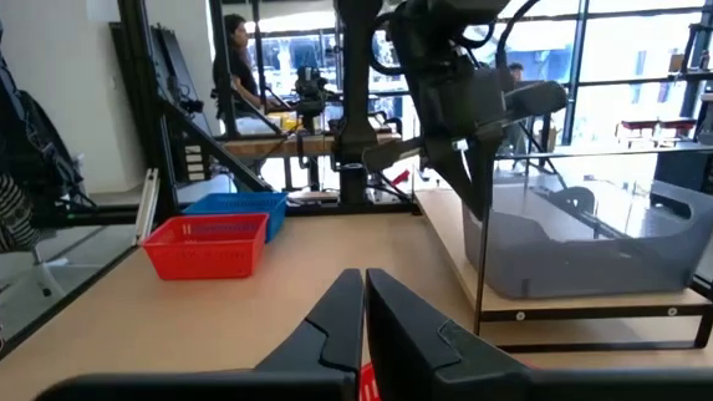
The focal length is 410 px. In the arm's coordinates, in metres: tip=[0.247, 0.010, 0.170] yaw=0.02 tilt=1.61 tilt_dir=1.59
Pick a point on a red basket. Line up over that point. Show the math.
Red basket: pixel (205, 247)
Spot straight below the gripper: below the picture
Gap right in the picture: about -0.181 m
Gap up in the picture: about 0.387 m
Picture right, in the arm's axes = (cos(yaw), sin(yaw)) = (cos(0.02), sin(0.02)) = (1.000, 0.020)
Picture up, in the arm's axes = (-sin(yaw), cos(yaw)) = (-0.020, 1.000)
Move = gap right * picture right + gap up * picture up = -0.181 * (1.000, 0.020) + 0.387 * (-0.020, 1.000) = (-0.189, 0.383) m
New position = tip + move = (0.247, 0.010) + (-0.189, 0.383) = (0.058, 0.393) m
Distance to move = sqrt((-0.189)^2 + 0.383^2) = 0.427 m
Already lined up (within 0.02 m)? 0.427 >= 0.02, so no
